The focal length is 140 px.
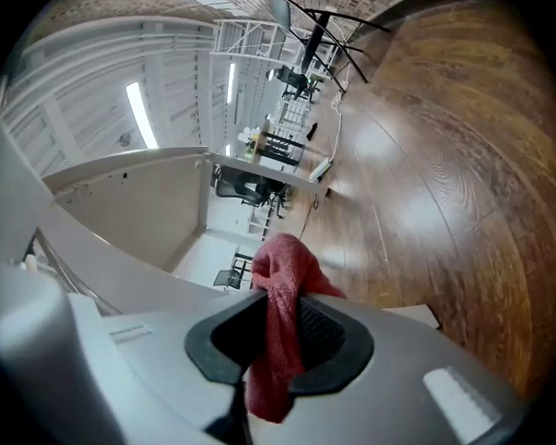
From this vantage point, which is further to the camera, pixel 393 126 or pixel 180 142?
pixel 180 142

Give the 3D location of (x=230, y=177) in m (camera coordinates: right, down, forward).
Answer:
(-0.610, -0.579, 1.717)

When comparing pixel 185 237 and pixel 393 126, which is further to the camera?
pixel 185 237

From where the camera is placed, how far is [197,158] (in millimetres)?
630

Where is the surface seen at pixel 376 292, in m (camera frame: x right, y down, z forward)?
(0.248, 0.177, 0.284)

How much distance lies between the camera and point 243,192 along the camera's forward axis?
1839 mm

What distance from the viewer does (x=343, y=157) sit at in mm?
674

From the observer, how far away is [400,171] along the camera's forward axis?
0.298 m

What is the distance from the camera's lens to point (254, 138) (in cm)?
194.9

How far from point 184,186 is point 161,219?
0.200 m

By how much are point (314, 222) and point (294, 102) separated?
3682 mm

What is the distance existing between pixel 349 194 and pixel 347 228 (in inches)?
5.94

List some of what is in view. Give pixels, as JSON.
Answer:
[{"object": "table", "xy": [133, 207]}, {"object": "lit ceiling strip", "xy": [136, 114]}]

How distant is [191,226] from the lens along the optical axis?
0.801 meters

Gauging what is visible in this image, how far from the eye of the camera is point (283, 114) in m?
3.189

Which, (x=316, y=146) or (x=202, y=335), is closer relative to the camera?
(x=202, y=335)

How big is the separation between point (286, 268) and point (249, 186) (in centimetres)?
185.1

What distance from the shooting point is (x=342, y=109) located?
2.684 feet
